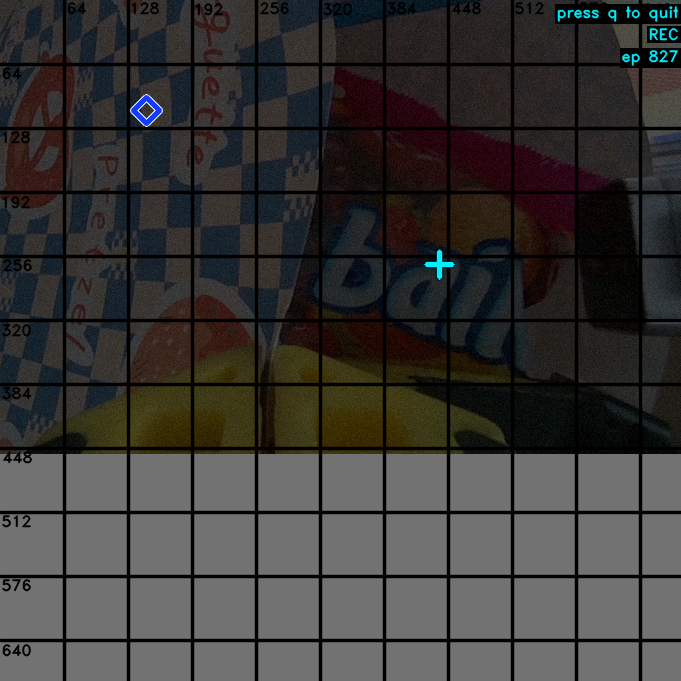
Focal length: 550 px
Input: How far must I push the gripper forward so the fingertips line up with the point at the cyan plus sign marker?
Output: 6.0 centimetres.
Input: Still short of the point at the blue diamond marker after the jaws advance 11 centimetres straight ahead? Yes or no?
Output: No.
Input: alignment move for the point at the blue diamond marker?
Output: Left: 3.0 centimetres, up: 2.5 centimetres.
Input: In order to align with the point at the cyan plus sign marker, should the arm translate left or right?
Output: Right.
